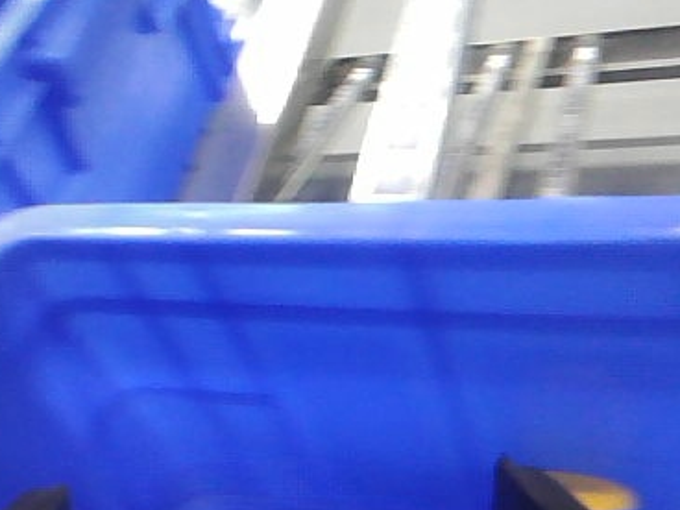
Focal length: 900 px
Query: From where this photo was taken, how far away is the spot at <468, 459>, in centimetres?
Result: 28.9 centimetres
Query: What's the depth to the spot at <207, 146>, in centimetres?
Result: 52.0 centimetres
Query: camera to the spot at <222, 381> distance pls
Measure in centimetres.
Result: 29.2 centimetres
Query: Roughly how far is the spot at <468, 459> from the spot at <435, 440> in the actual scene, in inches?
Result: 0.5 inches
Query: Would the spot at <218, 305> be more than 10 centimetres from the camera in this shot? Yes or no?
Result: yes
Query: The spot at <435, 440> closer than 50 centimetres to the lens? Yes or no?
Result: yes
